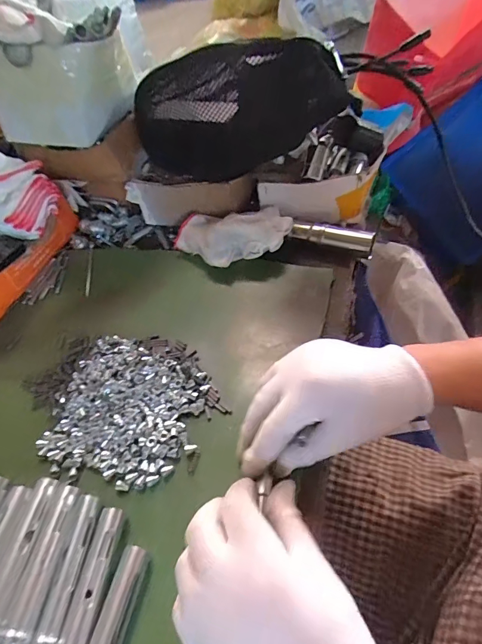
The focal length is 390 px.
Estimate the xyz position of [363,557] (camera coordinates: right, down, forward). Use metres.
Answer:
(0.116, 0.223, 0.371)

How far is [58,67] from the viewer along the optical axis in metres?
0.41

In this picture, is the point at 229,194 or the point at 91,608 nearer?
the point at 91,608

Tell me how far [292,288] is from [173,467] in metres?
0.22

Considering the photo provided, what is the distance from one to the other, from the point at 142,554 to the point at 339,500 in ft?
0.68

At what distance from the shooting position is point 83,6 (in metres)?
1.24

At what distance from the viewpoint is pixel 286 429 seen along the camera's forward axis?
0.27m

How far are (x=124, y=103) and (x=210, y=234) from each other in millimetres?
206

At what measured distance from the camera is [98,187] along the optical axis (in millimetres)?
522

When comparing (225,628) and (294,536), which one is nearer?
(225,628)

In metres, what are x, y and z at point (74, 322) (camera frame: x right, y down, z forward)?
(-0.180, 0.001, 0.424)

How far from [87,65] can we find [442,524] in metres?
0.58

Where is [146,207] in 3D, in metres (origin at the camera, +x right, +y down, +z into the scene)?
(-0.119, -0.144, 0.493)

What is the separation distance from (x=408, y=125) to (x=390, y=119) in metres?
0.08

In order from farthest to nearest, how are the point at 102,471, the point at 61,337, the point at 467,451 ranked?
the point at 467,451 > the point at 61,337 > the point at 102,471

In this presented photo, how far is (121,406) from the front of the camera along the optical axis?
1.117 feet

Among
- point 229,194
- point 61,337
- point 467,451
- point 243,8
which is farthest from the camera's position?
point 243,8

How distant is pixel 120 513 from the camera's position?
278mm

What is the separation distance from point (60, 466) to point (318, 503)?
0.796 ft

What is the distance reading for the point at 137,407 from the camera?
1.113 ft

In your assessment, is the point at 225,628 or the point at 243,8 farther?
the point at 243,8

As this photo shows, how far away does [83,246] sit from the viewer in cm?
51.6

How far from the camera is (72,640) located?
23.3 centimetres
